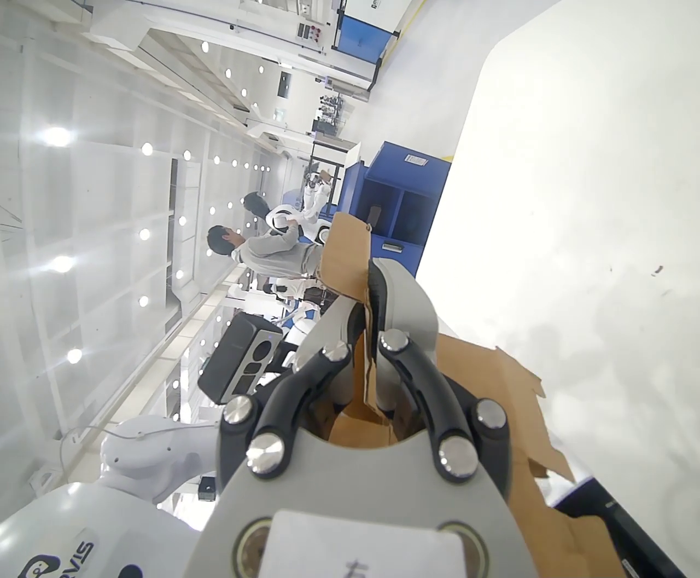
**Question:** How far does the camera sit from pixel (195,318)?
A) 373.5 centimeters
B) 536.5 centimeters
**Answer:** B

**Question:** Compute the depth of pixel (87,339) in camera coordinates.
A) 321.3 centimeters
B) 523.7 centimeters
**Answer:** A

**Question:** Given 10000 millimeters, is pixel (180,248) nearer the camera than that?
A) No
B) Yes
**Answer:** B

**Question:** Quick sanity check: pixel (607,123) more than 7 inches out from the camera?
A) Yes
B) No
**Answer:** A

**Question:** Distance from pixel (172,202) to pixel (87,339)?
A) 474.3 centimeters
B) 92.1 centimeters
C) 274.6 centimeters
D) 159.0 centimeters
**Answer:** C

